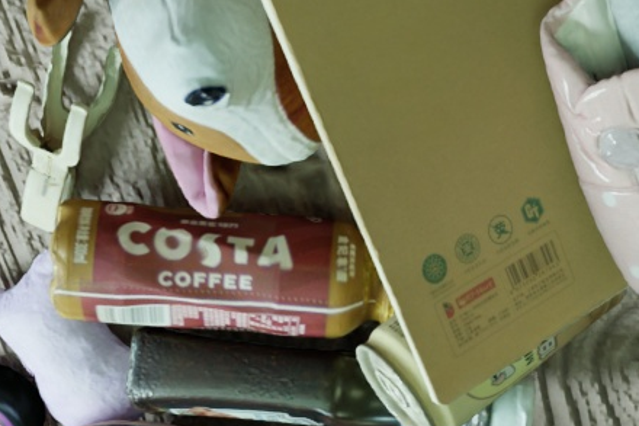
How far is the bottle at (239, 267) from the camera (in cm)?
63.1
